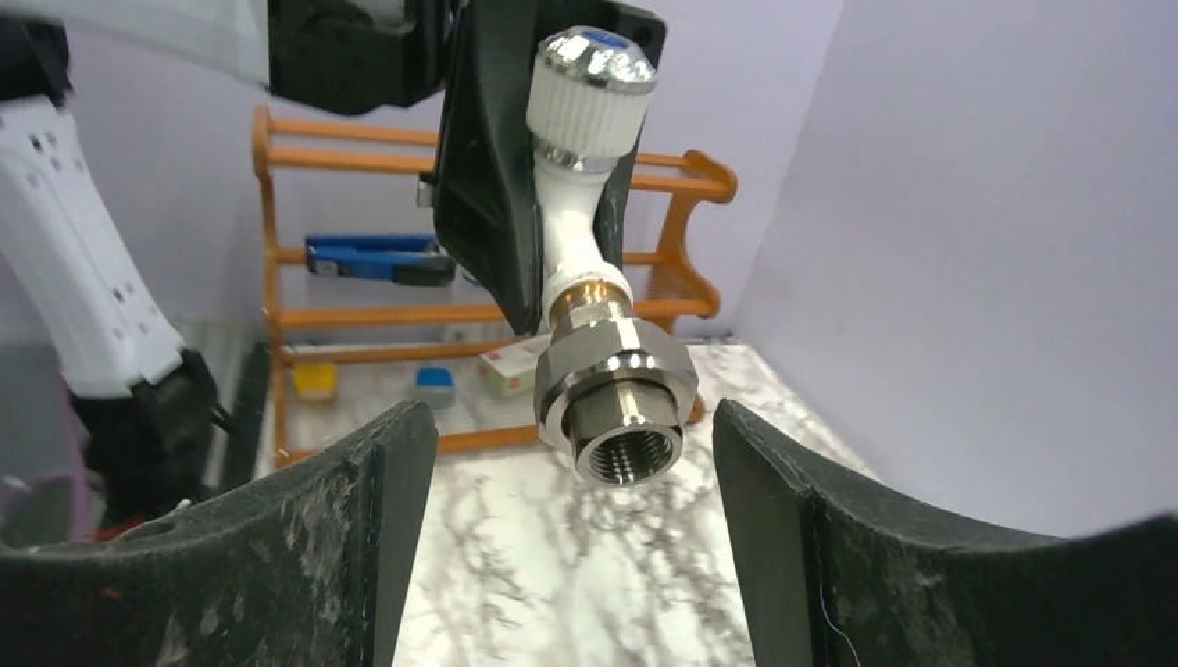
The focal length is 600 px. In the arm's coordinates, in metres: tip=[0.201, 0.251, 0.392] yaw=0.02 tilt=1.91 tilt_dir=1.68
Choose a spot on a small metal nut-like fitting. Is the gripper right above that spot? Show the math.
Small metal nut-like fitting: at (616, 368)
Spot straight below the gripper: (571, 413)
Offset right in the picture ≈ 0.007 m
Offset up in the picture ≈ -0.004 m
Picture right, in the arm's axes = (cos(yaw), sin(yaw)) = (cos(0.02), sin(0.02)) = (1.000, 0.020)
Picture up, in the arm's axes = (-sin(yaw), cos(yaw)) = (-0.020, 1.000)
Move = offset right × picture right + offset up × picture up = 0.007 × (1.000, 0.020) + (-0.004) × (-0.020, 1.000) = (0.007, -0.004) m
Target = tip + move = (0.201, 0.251) + (0.007, -0.004) = (0.208, 0.247) m
Length of the move = √(0.007² + (-0.004)²) = 0.008 m
Lined up (within 0.02 m)? 0.008 < 0.02, so yes
